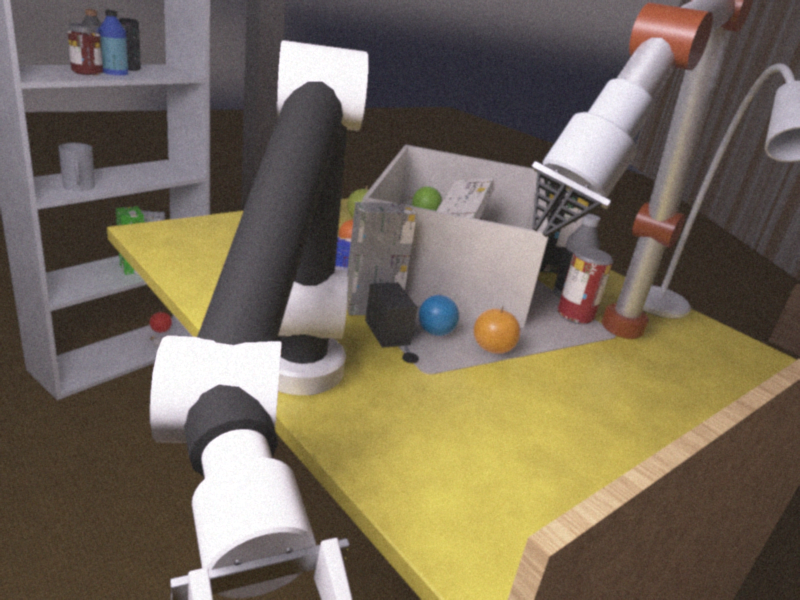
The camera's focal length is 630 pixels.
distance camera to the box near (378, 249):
975 mm
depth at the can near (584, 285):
1069 mm
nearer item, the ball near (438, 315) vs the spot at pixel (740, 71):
the ball near (438, 315)
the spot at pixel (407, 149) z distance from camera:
1359 mm
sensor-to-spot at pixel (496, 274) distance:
1031 mm
